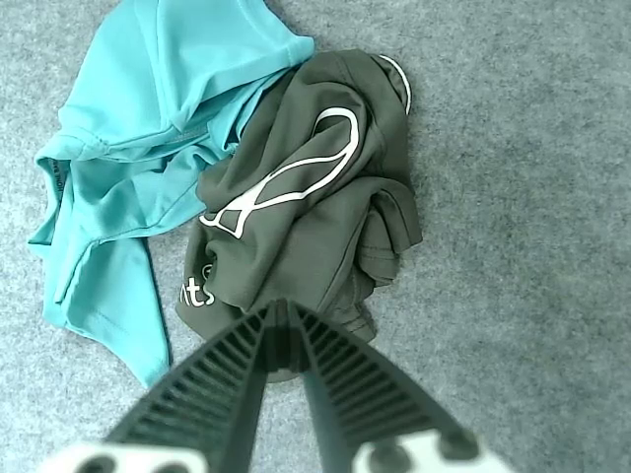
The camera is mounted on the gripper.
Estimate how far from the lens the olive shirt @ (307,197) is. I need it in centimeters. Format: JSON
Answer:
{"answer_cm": 22.0}
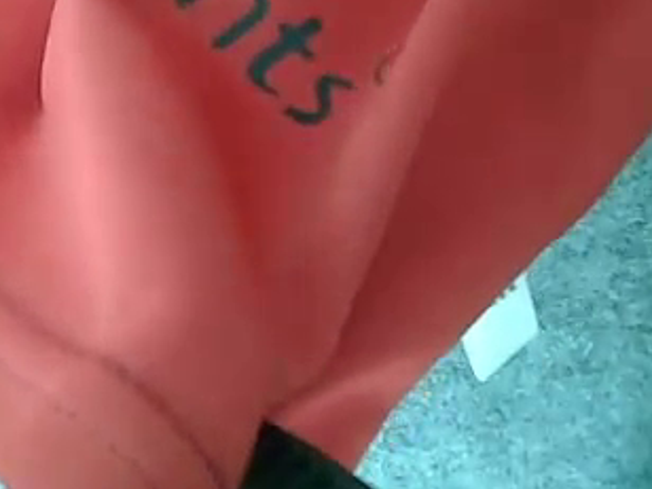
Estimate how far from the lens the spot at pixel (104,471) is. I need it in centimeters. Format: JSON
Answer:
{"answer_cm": 10.3}
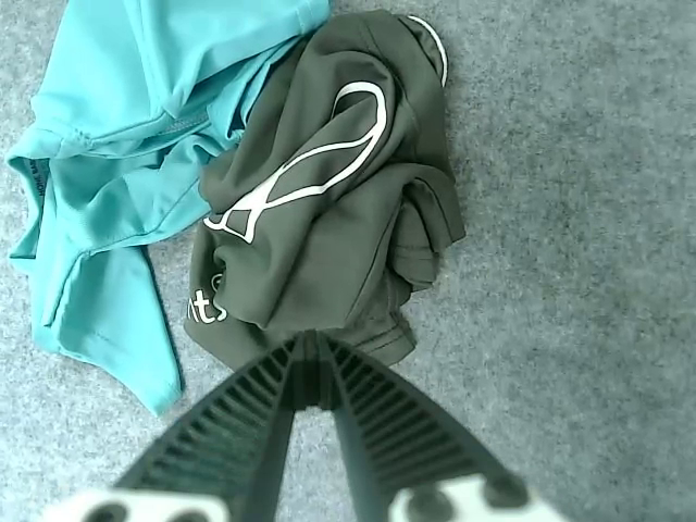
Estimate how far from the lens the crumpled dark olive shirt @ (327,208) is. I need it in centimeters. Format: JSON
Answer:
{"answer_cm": 20.8}
